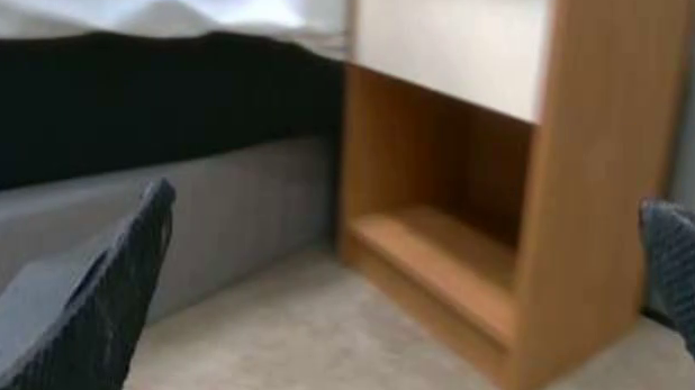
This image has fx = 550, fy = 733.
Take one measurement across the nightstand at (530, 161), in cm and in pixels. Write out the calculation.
True size ~ 49.9 cm
Edges: (344, 153), (668, 168)
Apparent size = sqrt((668 - 344)**2 + (168 - 153)**2) = 324 px
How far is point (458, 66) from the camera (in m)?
0.700
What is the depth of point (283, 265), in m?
0.971
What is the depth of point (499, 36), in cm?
64.1
